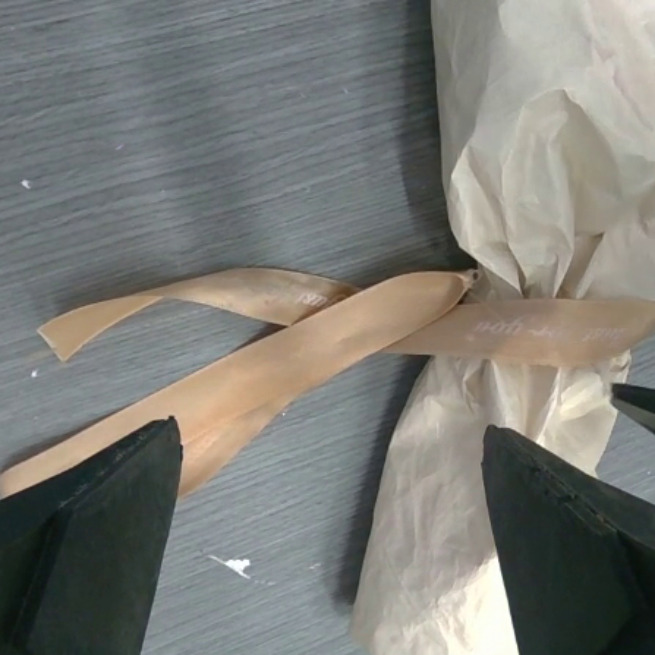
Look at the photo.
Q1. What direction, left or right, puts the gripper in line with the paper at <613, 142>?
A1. right

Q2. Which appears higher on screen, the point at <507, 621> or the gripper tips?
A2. the gripper tips

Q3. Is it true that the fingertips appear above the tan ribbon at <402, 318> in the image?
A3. no

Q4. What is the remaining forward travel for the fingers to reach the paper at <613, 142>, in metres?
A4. 0.110m

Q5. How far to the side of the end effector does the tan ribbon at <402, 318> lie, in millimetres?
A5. right: 30mm

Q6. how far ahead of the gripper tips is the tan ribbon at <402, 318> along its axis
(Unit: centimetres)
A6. 10.2cm

